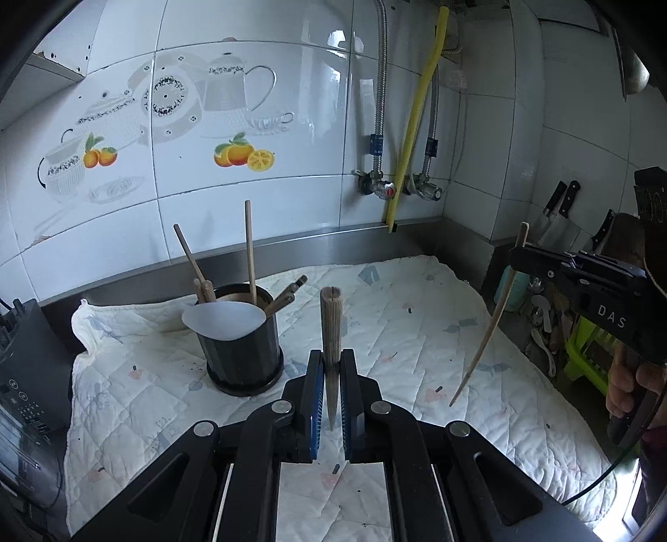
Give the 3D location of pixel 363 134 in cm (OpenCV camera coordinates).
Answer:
(5.6, -30.0, 42.8)

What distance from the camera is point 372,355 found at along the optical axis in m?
0.39

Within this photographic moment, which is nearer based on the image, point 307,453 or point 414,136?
point 307,453

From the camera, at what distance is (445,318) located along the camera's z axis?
0.46 m

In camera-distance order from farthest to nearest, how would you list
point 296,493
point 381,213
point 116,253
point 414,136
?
point 381,213 > point 414,136 > point 116,253 > point 296,493

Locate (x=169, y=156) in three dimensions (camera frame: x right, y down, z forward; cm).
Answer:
(-25.1, -20.3, 29.2)

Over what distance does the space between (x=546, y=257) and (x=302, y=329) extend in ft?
1.21

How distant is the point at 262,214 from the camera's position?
42.7 centimetres

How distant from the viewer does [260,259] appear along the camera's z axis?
44.2 cm

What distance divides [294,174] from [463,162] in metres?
0.44

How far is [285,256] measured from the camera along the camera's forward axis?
46.4 centimetres

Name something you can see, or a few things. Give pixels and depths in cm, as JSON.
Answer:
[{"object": "glossy white wall tiles", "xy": [325, 104], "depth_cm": 36.4}]

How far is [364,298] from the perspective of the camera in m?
0.50

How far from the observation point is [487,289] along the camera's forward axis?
0.57 m

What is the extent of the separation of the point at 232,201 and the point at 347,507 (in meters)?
0.46

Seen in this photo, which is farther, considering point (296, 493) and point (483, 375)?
point (483, 375)

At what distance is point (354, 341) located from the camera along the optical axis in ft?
1.35

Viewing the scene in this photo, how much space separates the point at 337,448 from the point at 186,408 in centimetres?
20.4
